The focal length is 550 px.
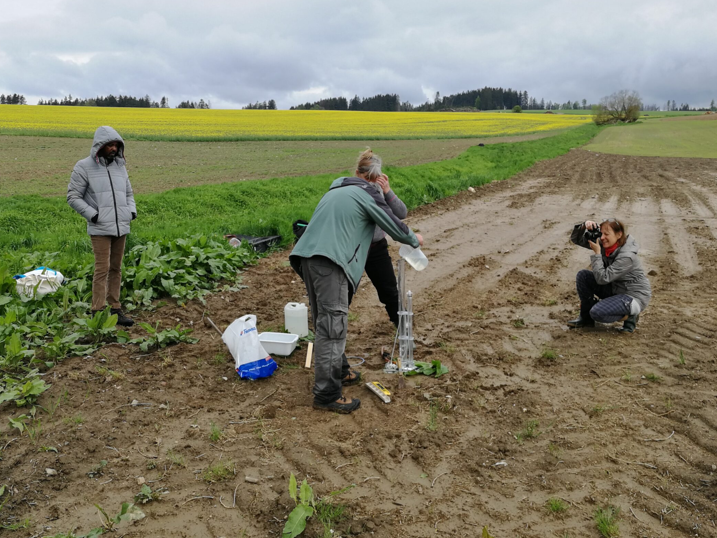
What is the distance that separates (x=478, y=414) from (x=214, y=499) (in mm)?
2218

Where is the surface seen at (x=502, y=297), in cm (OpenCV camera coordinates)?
(197, 40, 753)

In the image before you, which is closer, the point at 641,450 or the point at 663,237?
the point at 641,450

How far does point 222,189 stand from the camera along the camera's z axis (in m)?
14.9

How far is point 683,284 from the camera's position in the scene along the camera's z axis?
25.6 ft

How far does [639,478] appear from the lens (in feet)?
12.2

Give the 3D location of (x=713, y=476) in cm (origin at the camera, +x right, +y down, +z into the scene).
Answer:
(239, 139, 369)

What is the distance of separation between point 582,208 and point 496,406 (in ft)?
35.9

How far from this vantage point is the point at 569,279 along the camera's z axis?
8.32 meters

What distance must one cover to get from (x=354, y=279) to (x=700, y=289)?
18.0 ft

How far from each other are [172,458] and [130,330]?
272 cm

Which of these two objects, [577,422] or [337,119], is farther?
[337,119]

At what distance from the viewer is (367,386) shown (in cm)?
504

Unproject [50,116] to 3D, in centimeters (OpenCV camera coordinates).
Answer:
(-2855, -1412, 5114)

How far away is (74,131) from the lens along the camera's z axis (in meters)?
38.9

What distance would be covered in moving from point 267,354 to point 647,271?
6205 millimetres

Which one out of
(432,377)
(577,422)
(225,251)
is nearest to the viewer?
(577,422)

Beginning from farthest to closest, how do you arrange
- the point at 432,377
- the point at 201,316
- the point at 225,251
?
the point at 225,251
the point at 201,316
the point at 432,377

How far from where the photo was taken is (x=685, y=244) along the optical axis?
33.0 ft

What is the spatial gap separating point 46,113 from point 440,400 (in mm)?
60583

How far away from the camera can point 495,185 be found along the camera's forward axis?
1856cm

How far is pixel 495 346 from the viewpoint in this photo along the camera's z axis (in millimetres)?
5933
